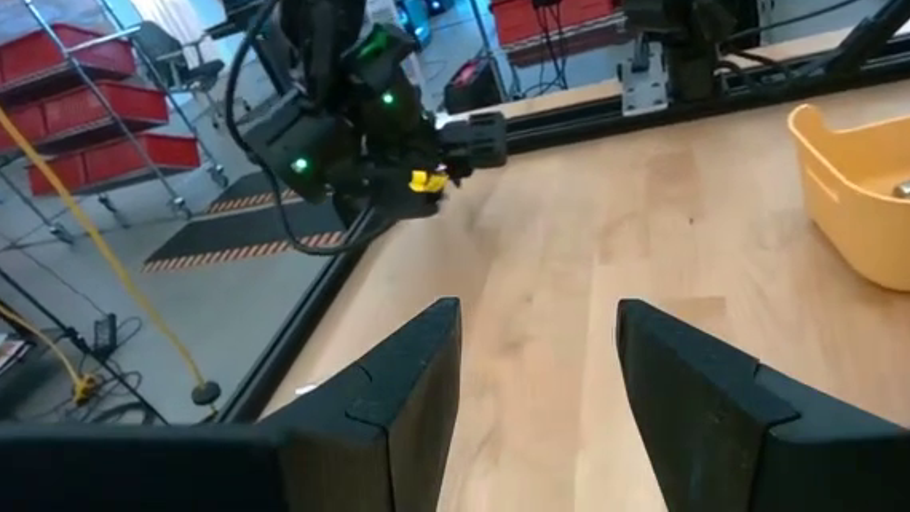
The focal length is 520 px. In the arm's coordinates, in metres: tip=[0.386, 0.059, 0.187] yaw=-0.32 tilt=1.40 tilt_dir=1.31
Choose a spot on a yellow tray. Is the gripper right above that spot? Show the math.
Yellow tray: pixel (904, 240)
Going straight down, the gripper lands: below the picture
Error right in the picture ~ 0.176 m
Error up in the picture ~ 0.157 m
Picture right, in the arm's axes = (cos(yaw), sin(yaw)) = (cos(-0.32), sin(-0.32)) = (0.949, -0.315)
Picture up, in the arm's axes = (-sin(yaw), cos(yaw)) = (0.315, 0.949)
Move = error right * picture right + error up * picture up = 0.176 * (0.949, -0.315) + 0.157 * (0.315, 0.949) = (0.216, 0.094) m
New position = tip + move = (0.386, 0.059) + (0.216, 0.094) = (0.602, 0.153) m
Distance to move = sqrt(0.216**2 + 0.094**2) = 0.236 m
Lined up (within 0.02 m)? 0.236 >= 0.02, so no
